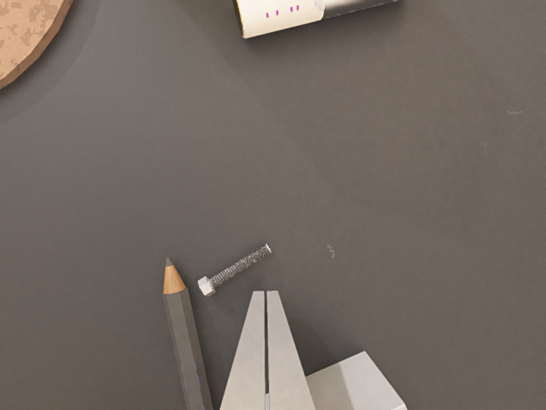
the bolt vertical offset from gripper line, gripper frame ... up by 10 mm
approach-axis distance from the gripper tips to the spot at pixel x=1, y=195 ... 8 mm
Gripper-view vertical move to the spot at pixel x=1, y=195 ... up
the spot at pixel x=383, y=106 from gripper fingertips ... 67 mm
